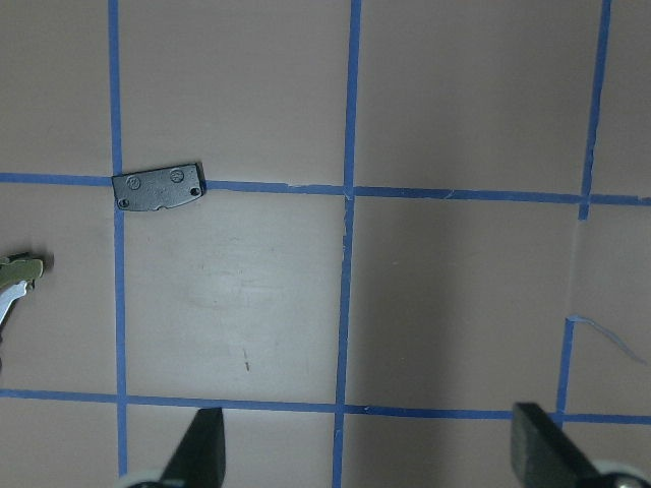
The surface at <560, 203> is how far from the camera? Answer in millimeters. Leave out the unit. 486
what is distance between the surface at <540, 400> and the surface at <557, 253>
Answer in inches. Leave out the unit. 6.4
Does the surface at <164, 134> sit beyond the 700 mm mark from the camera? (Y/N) N
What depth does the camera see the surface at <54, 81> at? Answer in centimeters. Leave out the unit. 47.7
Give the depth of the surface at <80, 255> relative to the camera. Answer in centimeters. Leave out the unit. 50.2
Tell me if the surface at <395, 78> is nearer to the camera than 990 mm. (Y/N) Y
